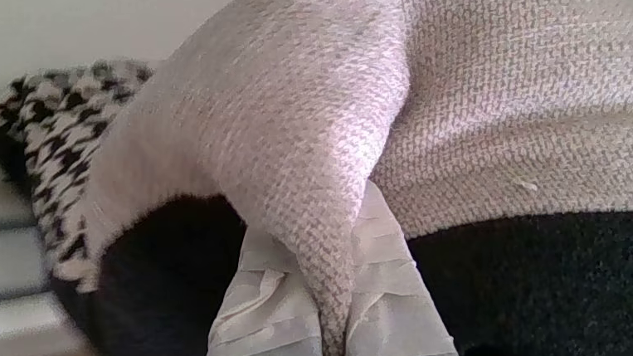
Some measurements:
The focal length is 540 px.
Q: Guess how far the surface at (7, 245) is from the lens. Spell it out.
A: Fifteen inches
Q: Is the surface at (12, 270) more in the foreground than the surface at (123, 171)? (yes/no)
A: No
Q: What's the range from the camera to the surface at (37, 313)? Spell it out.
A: Fifteen inches
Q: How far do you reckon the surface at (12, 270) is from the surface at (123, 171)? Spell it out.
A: Eleven inches
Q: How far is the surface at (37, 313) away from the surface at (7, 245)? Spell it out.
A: Two inches
